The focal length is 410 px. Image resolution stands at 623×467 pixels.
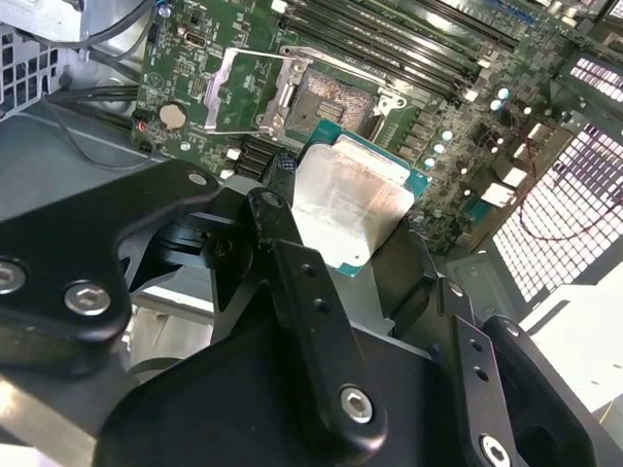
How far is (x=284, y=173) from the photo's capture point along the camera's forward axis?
0.441ft

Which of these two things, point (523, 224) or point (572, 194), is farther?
point (523, 224)

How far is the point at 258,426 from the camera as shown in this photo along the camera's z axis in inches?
2.41

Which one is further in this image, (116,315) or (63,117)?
(63,117)

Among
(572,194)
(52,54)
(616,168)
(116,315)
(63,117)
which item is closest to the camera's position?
(116,315)

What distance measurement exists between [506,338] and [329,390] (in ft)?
0.212

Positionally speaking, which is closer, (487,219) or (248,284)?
(248,284)

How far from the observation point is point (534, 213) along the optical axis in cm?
30.2

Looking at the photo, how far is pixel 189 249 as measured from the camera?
10.4 cm

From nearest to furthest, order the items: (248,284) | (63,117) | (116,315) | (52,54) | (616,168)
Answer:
(116,315), (248,284), (616,168), (52,54), (63,117)

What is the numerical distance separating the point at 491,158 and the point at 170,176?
305 mm

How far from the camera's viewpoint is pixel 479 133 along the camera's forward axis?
0.324 meters

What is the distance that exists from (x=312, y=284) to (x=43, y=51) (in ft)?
1.020

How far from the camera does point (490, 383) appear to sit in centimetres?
8.1

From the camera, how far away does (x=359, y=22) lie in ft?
0.911

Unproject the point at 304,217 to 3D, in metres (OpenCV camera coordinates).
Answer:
(-0.002, -0.006, 0.142)

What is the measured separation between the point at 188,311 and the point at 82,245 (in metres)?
0.179

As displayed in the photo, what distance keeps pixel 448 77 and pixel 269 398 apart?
0.292m

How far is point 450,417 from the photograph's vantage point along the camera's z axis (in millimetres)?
73

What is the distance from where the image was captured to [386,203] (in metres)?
0.142

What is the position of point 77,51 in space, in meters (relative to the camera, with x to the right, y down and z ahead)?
(-0.179, -0.139, 0.308)

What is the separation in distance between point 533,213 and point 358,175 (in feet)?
0.735

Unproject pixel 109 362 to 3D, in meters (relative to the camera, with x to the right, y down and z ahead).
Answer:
(-0.031, 0.020, 0.062)
